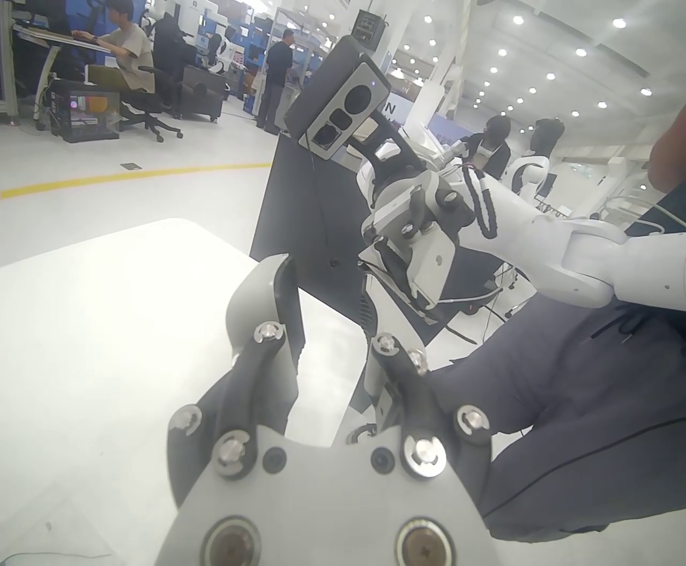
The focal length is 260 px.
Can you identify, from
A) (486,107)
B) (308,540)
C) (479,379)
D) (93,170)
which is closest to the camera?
(308,540)

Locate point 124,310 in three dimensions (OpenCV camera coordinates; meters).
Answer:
(-0.346, 0.044, 0.410)

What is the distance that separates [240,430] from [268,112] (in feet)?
18.94

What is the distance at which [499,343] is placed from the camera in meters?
0.64

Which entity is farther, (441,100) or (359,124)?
(441,100)

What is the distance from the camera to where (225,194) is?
93.43 inches

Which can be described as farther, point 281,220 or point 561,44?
point 561,44

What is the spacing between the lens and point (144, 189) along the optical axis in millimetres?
1912

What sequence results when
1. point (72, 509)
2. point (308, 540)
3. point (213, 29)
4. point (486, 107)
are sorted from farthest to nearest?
point (486, 107) > point (213, 29) > point (72, 509) > point (308, 540)

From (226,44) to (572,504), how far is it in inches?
268.02

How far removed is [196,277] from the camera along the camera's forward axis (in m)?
0.53

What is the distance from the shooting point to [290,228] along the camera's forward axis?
88.4 cm

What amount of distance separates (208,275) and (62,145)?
262.5cm

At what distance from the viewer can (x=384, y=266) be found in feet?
0.54

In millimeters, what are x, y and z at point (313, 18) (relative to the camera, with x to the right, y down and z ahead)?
(-397, -5390, 4873)

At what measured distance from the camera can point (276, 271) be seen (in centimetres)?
11.8

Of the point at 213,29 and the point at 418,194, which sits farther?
the point at 213,29

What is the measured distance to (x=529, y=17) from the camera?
425.8 centimetres

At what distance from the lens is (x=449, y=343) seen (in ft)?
6.69

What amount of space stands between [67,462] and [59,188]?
6.980ft

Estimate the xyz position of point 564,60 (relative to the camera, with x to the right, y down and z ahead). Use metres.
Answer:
(4.439, -4.287, 4.353)

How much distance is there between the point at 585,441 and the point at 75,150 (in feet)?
10.75

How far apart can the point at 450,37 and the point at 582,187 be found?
4140 millimetres
